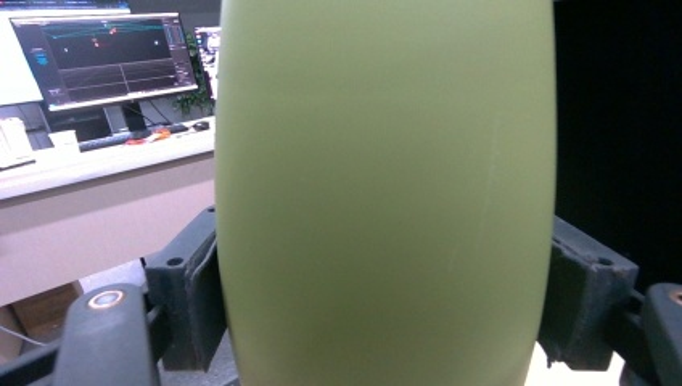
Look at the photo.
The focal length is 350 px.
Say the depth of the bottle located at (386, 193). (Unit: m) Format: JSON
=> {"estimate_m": 0.05}
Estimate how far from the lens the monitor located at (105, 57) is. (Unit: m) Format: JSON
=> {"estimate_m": 1.46}
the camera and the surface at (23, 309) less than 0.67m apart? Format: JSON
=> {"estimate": false}
